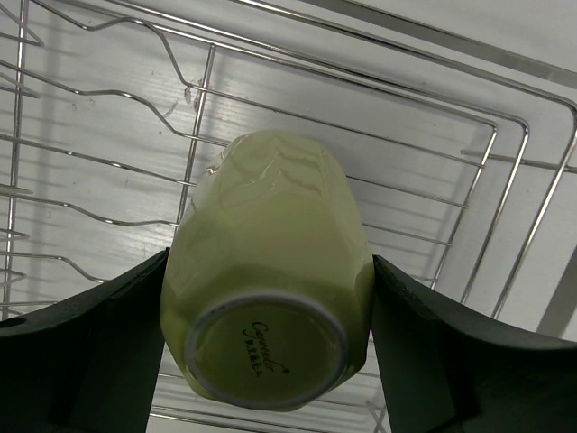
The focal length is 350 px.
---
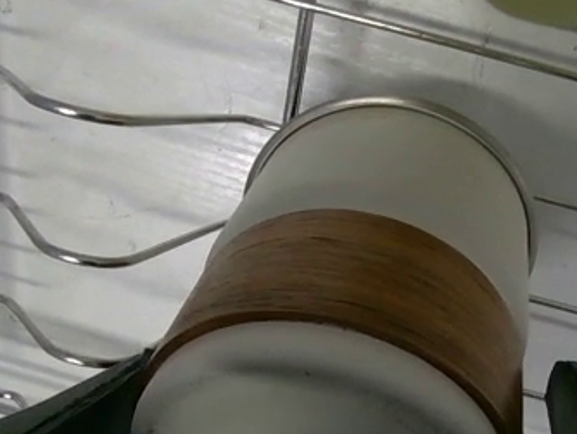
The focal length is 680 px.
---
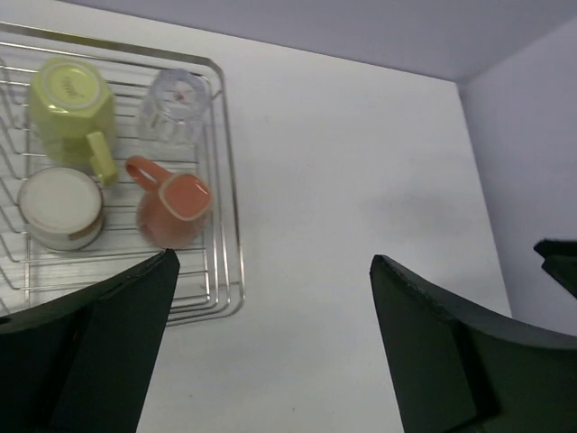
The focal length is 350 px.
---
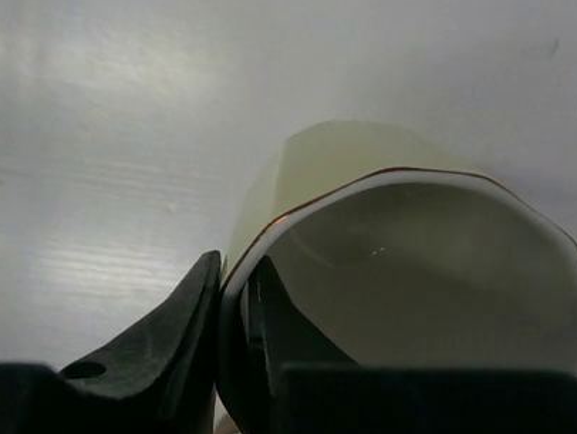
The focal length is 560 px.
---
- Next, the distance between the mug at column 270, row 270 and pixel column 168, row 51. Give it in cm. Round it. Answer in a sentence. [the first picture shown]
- In the real scene, the mug at column 270, row 270 and pixel column 168, row 51 are separated by 20 centimetres, point to point.
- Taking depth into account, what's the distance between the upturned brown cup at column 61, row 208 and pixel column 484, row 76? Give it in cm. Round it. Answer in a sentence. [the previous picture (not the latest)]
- The Euclidean distance from the upturned brown cup at column 61, row 208 to pixel column 484, row 76 measures 91 centimetres.
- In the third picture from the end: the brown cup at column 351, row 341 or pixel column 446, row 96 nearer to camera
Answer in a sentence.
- When the brown cup at column 351, row 341 and pixel column 446, row 96 are compared by distance to the camera, the closer is the brown cup at column 351, row 341.
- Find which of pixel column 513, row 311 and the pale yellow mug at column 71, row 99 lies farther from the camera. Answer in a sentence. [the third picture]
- For pixel column 513, row 311 versus the pale yellow mug at column 71, row 99, the deeper object is pixel column 513, row 311.
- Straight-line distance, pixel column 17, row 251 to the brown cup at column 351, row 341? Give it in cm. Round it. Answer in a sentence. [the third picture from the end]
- The real-world distance between pixel column 17, row 251 and the brown cup at column 351, row 341 is approximately 19 centimetres.
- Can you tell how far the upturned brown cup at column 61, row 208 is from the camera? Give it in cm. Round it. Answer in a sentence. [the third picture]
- The picture puts the upturned brown cup at column 61, row 208 at a depth of 32 centimetres.
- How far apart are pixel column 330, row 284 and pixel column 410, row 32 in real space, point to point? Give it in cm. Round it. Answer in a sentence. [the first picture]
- Measured in 3D, the distance from pixel column 330, row 284 to pixel column 410, row 32 is 21 centimetres.
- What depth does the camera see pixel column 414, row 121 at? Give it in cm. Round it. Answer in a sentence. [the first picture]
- From where the picture was taken, pixel column 414, row 121 is about 25 centimetres away.
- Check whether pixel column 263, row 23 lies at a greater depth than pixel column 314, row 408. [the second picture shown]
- yep
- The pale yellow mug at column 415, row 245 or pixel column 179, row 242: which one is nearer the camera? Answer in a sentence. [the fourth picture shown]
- Between the pale yellow mug at column 415, row 245 and pixel column 179, row 242, the one more in the foreground is the pale yellow mug at column 415, row 245.
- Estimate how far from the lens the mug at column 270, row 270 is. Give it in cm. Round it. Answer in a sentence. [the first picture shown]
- The estimated depth of the mug at column 270, row 270 from the camera is 9 centimetres.
